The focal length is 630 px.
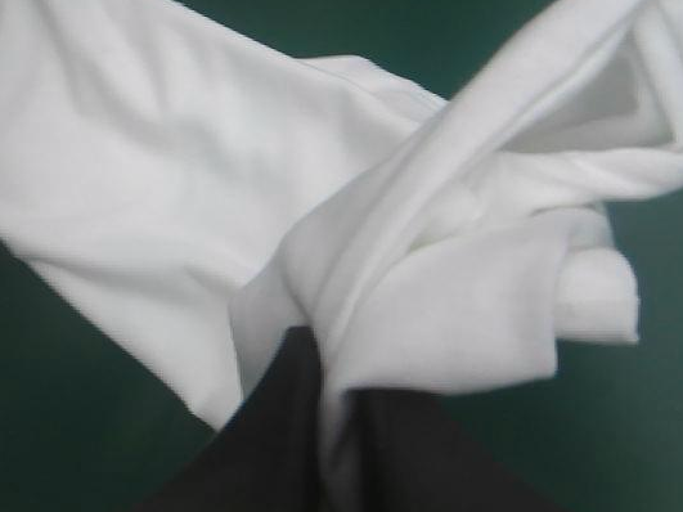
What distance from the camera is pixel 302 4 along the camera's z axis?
12.38 inches

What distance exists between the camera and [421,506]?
0.07 metres

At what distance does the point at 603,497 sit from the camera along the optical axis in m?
0.22

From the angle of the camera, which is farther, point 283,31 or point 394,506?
point 283,31

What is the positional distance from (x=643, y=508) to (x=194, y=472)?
0.623 feet

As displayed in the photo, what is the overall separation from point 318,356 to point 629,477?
0.16 meters

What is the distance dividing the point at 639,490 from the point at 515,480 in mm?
173

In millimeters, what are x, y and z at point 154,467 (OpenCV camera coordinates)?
(-83, 94, 292)

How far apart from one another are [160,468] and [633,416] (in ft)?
0.64

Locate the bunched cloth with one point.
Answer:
(455, 261)

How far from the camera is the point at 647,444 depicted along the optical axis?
22.0 centimetres

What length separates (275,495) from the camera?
7.0 cm

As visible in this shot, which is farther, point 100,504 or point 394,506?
point 100,504

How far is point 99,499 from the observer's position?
0.30 meters

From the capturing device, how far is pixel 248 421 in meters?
0.09

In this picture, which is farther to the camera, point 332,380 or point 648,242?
point 648,242

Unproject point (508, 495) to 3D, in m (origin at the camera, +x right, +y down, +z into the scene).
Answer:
(0.018, 0.025, 0.070)

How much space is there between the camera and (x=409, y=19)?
0.967 ft
